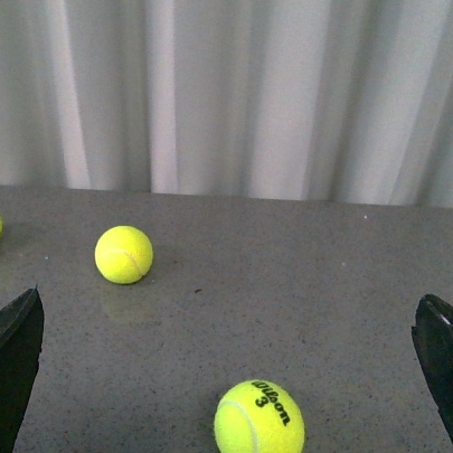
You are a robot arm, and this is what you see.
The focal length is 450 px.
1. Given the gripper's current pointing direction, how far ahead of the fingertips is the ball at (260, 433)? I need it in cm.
11.5 centimetres
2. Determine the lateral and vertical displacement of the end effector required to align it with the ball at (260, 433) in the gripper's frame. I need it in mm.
Right: 45 millimetres / down: 228 millimetres
